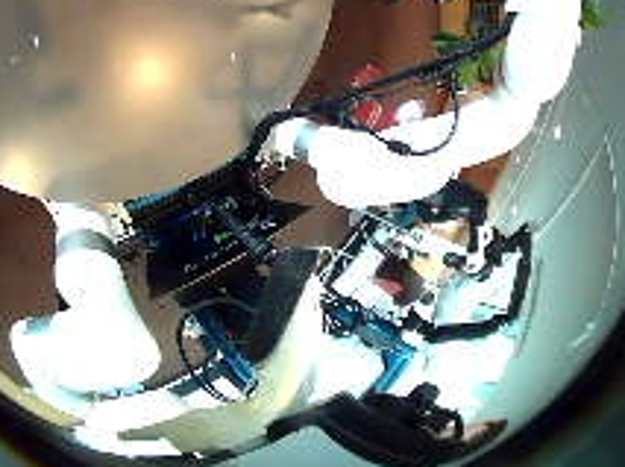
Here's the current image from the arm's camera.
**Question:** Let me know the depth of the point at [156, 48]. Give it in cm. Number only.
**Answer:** 17.7

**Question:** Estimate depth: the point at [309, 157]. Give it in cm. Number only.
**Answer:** 43.1

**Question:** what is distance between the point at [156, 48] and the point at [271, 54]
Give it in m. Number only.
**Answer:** 0.221

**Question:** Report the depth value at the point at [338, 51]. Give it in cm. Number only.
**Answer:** 138.7

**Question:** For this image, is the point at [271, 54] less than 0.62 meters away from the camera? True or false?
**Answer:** true

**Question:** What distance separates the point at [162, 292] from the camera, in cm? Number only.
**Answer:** 34.9

